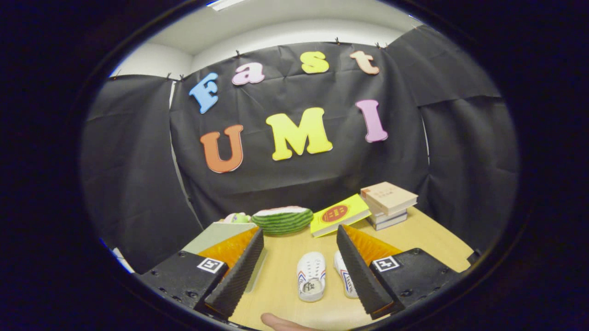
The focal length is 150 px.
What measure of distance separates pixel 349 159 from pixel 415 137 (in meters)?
0.53

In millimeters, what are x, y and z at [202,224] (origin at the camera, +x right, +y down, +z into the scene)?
(-763, 520, 908)

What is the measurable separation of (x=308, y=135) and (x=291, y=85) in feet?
1.23

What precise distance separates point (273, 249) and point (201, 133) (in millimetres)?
926

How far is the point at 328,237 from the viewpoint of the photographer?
559mm

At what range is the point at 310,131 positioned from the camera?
80.1 cm

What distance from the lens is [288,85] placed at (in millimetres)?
759

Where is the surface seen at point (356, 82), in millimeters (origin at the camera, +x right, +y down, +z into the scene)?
(361, -603, 721)

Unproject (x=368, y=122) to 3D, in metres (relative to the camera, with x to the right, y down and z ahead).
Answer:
(0.410, -0.300, 0.763)

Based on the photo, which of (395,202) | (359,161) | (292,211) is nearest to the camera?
(395,202)

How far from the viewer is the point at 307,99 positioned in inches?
30.26

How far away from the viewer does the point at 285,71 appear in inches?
29.24

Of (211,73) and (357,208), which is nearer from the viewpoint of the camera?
(357,208)

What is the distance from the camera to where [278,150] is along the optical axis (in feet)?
2.70

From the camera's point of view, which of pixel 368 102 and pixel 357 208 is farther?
pixel 368 102

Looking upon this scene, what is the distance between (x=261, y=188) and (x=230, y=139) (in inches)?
15.46

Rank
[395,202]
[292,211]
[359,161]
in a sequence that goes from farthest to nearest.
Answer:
1. [359,161]
2. [292,211]
3. [395,202]

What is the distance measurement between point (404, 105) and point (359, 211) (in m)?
0.84

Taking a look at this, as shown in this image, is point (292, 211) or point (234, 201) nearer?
point (292, 211)

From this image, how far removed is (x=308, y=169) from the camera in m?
0.83

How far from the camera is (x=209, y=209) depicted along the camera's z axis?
895 mm

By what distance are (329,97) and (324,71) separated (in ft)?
0.73

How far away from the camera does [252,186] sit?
85.4cm
